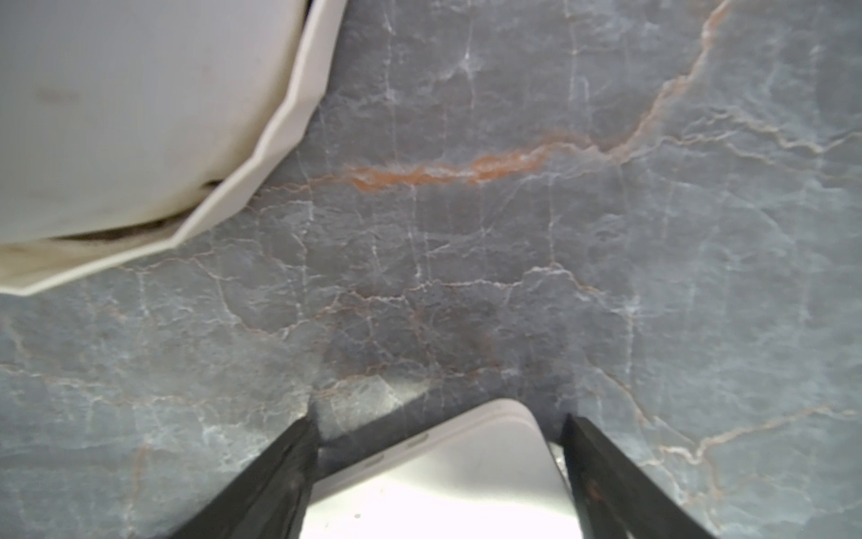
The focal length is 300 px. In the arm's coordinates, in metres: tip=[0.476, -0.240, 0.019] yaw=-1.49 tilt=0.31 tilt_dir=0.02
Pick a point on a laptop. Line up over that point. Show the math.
Laptop: pixel (433, 495)
Spot straight below the gripper: (435, 437)
Gap right in the picture ≈ -0.001 m
Gap up in the picture ≈ -0.008 m
Picture right, in the arm's axes = (cos(yaw), sin(yaw)) = (cos(-1.49), sin(-1.49)) = (0.081, -0.997)
Picture up, in the arm's axes = (-sin(yaw), cos(yaw)) = (0.997, 0.081)
Move = gap right × picture right + gap up × picture up = -0.001 × (0.081, -0.997) + (-0.008) × (0.997, 0.081) = (-0.008, 0.000) m
Target = tip + move = (0.476, -0.240) + (-0.008, 0.000) = (0.468, -0.240) m
Distance to move = √((-0.008)² + 0.000²) = 0.008 m
Lined up before the move (within 0.02 m)? 0.008 < 0.02, so yes
